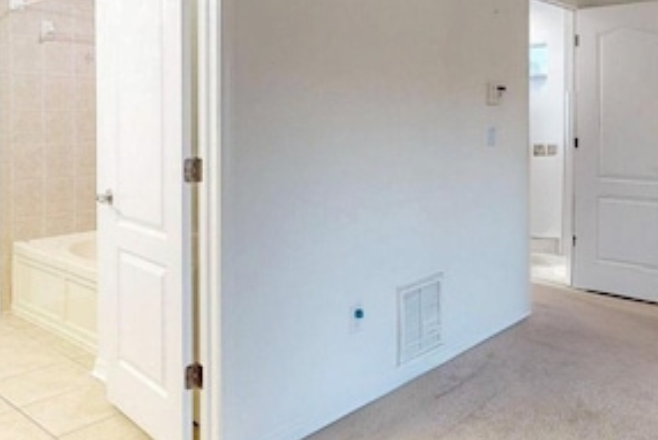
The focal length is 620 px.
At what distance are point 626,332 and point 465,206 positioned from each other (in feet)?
4.32

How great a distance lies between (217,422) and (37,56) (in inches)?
131

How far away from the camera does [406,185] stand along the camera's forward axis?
9.87 feet

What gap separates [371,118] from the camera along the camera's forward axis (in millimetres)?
2782

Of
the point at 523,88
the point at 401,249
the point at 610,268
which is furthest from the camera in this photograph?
the point at 610,268

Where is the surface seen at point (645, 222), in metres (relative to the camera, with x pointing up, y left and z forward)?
(-0.01, -2.21, 4.12)

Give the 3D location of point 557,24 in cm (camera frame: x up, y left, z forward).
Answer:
(185, -217, 543)

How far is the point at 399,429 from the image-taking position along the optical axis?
2.76 m

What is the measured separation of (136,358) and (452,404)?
4.50 ft

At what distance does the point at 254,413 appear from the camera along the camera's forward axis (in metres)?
2.55

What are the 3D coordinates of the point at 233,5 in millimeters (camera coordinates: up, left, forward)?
(775, 332, 2205)

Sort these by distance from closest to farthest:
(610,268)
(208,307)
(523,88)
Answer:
1. (208,307)
2. (523,88)
3. (610,268)

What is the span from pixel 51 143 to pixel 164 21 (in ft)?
8.97

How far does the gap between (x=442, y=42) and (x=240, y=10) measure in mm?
1252

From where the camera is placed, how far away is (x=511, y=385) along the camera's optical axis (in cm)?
309

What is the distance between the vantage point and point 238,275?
7.89ft

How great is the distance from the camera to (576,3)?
4105mm

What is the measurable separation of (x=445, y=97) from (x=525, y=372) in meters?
1.45

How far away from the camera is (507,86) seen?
3.54m

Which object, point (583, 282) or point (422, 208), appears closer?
point (422, 208)

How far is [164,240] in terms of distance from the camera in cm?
254

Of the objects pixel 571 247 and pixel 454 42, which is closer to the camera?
pixel 454 42
